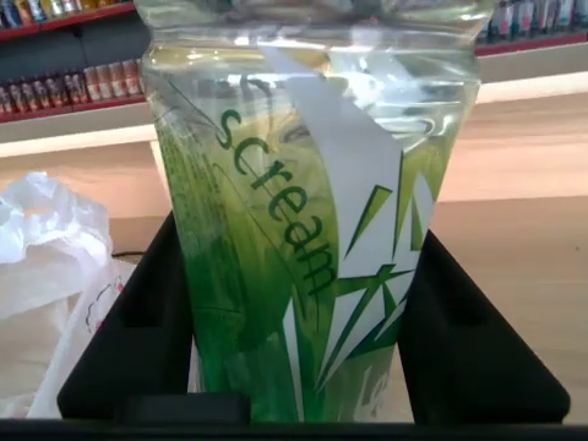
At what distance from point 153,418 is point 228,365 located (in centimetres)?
3.4

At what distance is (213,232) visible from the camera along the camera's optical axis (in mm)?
78

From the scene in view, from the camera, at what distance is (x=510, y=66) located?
426 mm

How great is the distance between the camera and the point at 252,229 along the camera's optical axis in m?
0.075

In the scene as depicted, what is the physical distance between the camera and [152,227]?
1.988ft

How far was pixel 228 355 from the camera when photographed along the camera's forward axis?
0.089 metres

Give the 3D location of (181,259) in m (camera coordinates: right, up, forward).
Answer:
(-0.027, -0.009, 0.095)

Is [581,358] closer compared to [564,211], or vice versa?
[581,358]

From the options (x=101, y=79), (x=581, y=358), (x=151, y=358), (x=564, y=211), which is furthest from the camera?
(x=101, y=79)

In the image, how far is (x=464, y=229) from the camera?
50.5cm

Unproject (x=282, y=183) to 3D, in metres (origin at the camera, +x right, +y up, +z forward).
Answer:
(-0.002, 0.007, 0.072)

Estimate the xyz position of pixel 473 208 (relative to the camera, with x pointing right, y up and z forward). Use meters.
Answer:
(0.232, 0.015, 0.543)

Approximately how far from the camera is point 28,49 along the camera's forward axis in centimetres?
200.9

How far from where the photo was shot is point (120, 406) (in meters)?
0.061

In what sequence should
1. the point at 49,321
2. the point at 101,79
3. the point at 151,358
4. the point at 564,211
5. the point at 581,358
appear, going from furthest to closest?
1. the point at 101,79
2. the point at 564,211
3. the point at 49,321
4. the point at 581,358
5. the point at 151,358

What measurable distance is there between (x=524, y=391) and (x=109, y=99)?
2195mm

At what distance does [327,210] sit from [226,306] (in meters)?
0.030

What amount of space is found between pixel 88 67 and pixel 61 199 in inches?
74.06

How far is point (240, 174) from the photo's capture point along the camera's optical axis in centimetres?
7.2

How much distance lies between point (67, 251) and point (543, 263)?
18.60 inches

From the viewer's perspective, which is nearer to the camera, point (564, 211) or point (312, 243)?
point (312, 243)

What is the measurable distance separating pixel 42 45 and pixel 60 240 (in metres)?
2.193

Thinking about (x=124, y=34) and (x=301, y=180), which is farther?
(x=124, y=34)
